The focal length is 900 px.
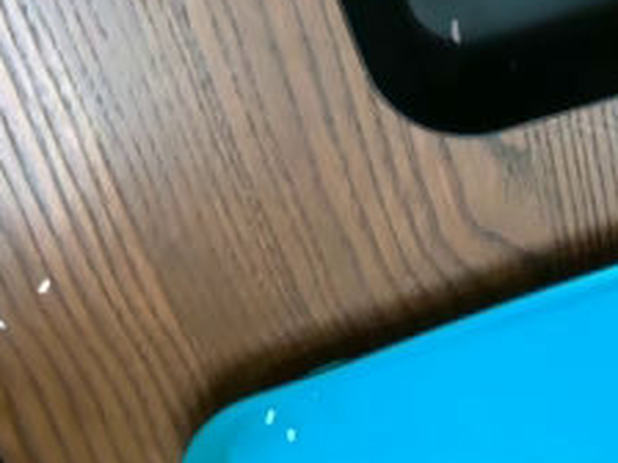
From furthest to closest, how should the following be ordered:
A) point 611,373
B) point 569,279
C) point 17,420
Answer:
point 17,420, point 611,373, point 569,279

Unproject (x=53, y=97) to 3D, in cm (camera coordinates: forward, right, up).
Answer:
(26.6, -7.0, 3.8)

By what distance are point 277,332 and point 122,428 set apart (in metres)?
0.07

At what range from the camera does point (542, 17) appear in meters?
0.23

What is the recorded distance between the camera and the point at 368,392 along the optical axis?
0.30 m

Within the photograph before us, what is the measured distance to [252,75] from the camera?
256 mm

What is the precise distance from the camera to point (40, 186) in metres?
0.28

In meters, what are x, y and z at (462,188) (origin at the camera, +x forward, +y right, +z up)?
(0.264, 0.046, 0.013)

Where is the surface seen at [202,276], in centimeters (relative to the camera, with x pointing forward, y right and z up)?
(29.1, -3.2, -1.4)

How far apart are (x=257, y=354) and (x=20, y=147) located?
9.7cm

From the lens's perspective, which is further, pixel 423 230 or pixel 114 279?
pixel 114 279

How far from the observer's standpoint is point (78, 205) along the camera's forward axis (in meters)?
0.28

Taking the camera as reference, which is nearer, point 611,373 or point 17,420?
point 611,373

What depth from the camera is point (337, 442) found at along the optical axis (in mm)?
316

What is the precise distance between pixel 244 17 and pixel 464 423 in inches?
6.06

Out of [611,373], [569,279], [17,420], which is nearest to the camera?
[569,279]

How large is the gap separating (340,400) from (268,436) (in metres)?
0.03

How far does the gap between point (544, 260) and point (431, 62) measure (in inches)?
3.03

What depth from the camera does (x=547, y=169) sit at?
0.26 metres

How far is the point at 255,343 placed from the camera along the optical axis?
302 mm

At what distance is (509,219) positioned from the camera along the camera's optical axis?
10.53 inches

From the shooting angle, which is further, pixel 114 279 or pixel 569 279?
pixel 114 279

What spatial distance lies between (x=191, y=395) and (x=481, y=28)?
0.16 meters
